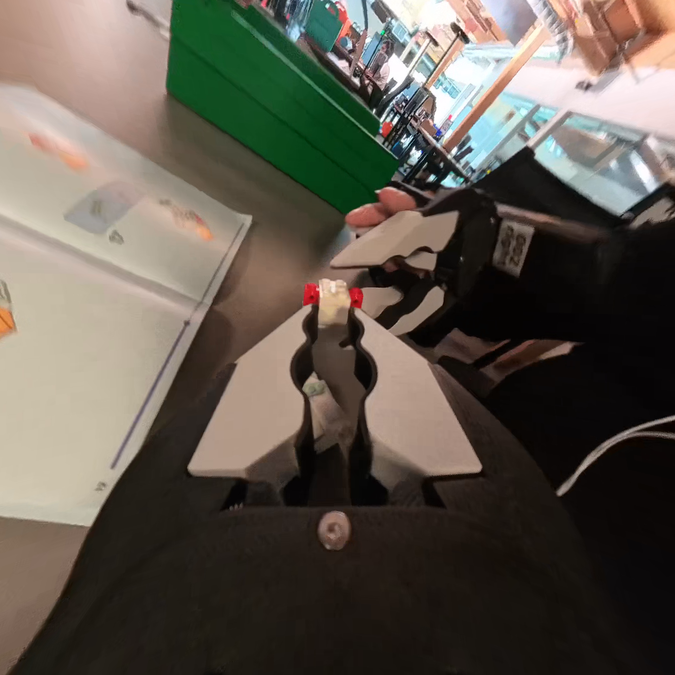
Estimate depth: the spot at pixel [81, 26]. Report lengths in centimetres. No need to be exact. Number only. 30
From the viewpoint of this shot, is the grey table seen at [277, 226] under 20 cm away? Reply YES or NO. NO
The small lego assembly seen at [331, 301] is how far from the camera? Report lengths in centimetres. No need to be exact. Number only. 15
I need to know which is nearer the camera, the spot at pixel [7, 485] or the green bin seen at [263, 105]. spot at pixel [7, 485]
As seen in the photo, which lies farther from the camera: the spot at pixel [65, 46] or the spot at pixel [96, 591]? spot at pixel [65, 46]
What's the depth of the spot at pixel [470, 219] in this frame? Report lengths in centimetres. No need to be exact. Number only. 20
Could you estimate how far the spot at pixel [303, 448] is from the camera? Report lengths in centimetres. No need to be exact. Number only. 7
distance camera the spot at pixel [647, 630]
Report lengths in centimetres. No need to be exact. Number only. 15
